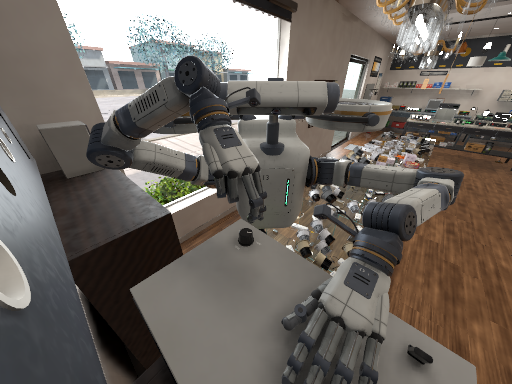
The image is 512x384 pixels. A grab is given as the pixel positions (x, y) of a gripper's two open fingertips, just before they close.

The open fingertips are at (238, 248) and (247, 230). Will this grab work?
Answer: Yes

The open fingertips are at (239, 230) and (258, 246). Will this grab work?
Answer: Yes

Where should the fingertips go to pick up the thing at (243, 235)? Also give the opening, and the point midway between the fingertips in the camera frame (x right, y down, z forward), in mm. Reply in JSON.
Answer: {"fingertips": [[228, 241], [263, 239]], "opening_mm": 77, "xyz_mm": [-23, 108, 411]}

